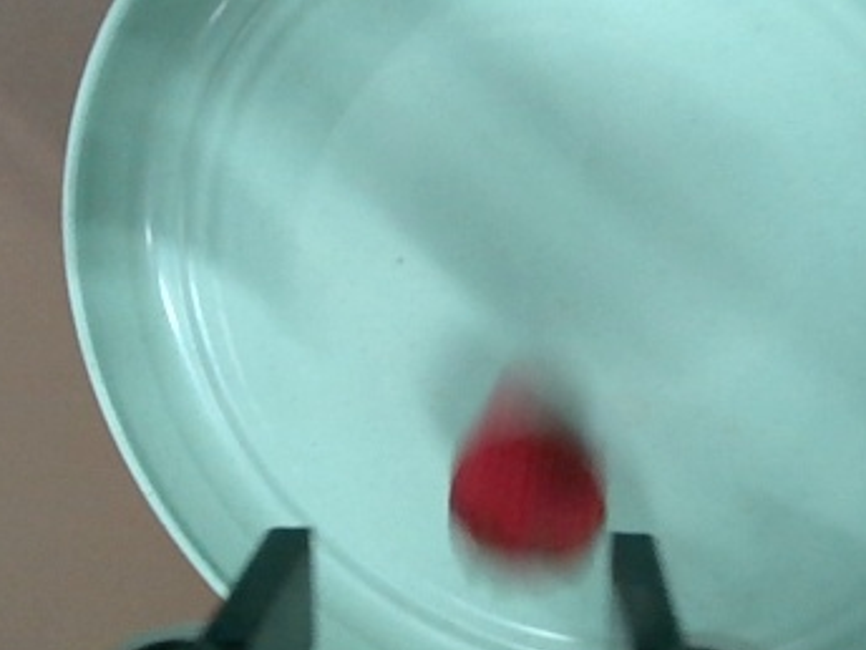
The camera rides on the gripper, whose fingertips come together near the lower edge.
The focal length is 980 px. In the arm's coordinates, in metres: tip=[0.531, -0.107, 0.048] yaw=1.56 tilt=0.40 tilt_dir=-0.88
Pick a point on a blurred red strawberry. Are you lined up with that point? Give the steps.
Blurred red strawberry: pixel (529, 490)
Spot straight below the gripper: (519, 508)
Offset right in the picture ≈ 0.002 m
Offset up in the picture ≈ 0.002 m
Picture right, in the arm's axes = (cos(yaw), sin(yaw)) = (cos(1.56), sin(1.56)) = (0.011, 1.000)
Picture up, in the arm's axes = (-sin(yaw), cos(yaw)) = (-1.000, 0.011)
Move = offset right × picture right + offset up × picture up = 0.002 × (0.011, 1.000) + 0.002 × (-1.000, 0.011) = (-0.002, 0.002) m
New position = tip + move = (0.531, -0.107) + (-0.002, 0.002) = (0.529, -0.105) m
Length of the move = √((-0.002)² + 0.002²) = 0.003 m
Lined up (within 0.02 m)? 0.003 < 0.02, so yes
